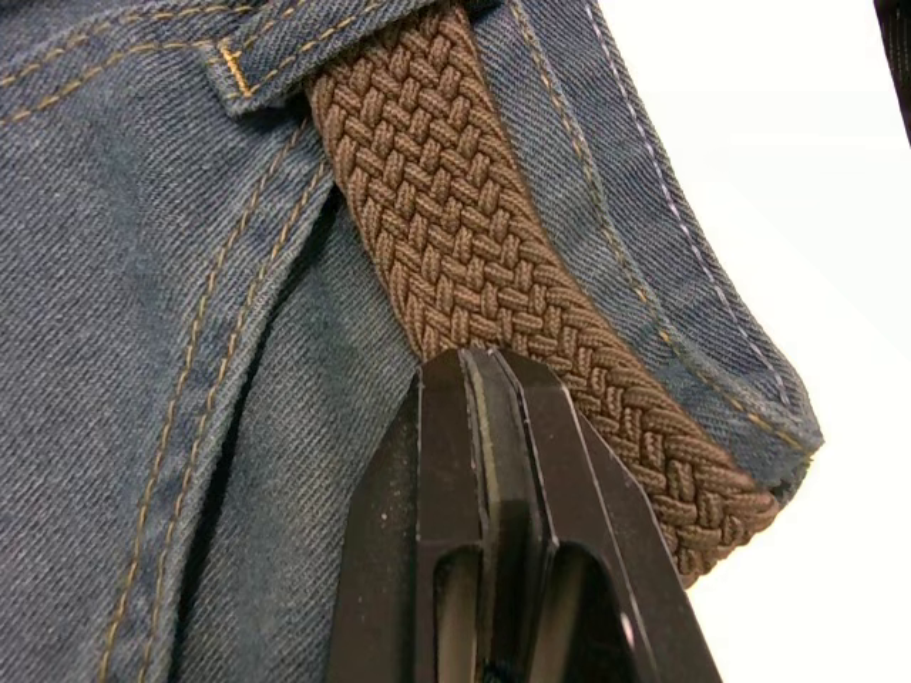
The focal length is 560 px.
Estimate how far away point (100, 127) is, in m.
0.092
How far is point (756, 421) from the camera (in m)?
0.094
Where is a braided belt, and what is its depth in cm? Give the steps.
Pixel: (473, 271)
Edges: (356, 50), (693, 580)
Apparent size = sqrt((693 - 356)^2 + (580 - 50)^2) = 628 px
Real size ≈ 10.0 cm
Distance from the camera = focal length * real size / apparent size = 560 * 10.0 / 628 = 8.9 cm
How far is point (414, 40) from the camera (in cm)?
9.2
